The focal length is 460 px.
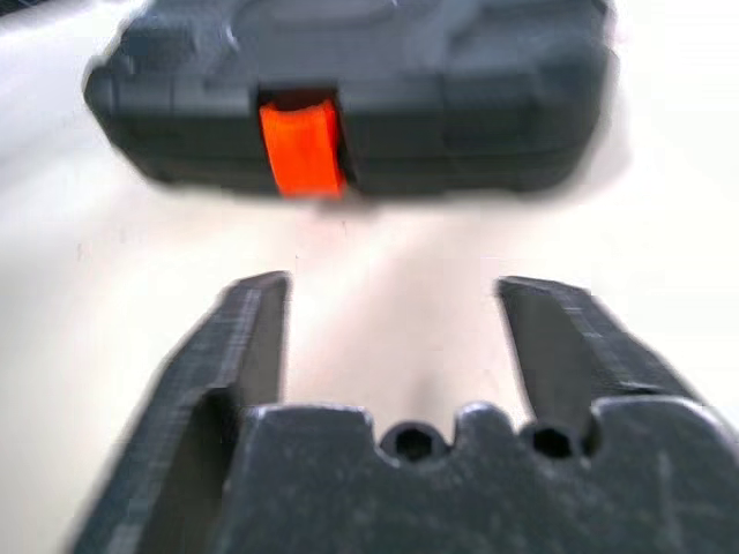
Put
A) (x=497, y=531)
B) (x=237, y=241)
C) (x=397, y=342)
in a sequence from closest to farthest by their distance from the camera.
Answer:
(x=497, y=531), (x=397, y=342), (x=237, y=241)

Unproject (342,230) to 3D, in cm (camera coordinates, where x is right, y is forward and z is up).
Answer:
(-0.9, 19.3, 1.9)

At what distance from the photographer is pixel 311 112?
17.8 centimetres

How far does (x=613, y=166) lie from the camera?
0.587 feet

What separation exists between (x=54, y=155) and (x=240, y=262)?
0.562ft

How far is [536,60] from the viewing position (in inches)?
6.37

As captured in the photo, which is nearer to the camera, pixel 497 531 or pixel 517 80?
pixel 497 531

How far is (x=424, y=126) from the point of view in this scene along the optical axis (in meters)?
0.17

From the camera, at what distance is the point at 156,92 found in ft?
0.65

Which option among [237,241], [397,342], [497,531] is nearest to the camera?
[497,531]

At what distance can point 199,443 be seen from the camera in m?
0.06

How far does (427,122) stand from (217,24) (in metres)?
0.12

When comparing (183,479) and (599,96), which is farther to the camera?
(599,96)

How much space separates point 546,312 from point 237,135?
0.15 meters

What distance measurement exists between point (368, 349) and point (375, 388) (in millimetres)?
15

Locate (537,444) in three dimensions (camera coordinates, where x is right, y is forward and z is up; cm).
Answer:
(2.3, 6.1, -2.3)

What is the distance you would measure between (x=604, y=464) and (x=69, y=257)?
238 mm

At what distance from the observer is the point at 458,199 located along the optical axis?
19.1cm

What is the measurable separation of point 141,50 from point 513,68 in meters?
0.17

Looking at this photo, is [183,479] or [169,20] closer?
[183,479]

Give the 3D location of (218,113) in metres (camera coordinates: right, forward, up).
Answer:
(-0.060, 0.187, 0.067)

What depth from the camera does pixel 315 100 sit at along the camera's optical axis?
0.18 meters

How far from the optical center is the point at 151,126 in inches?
7.98
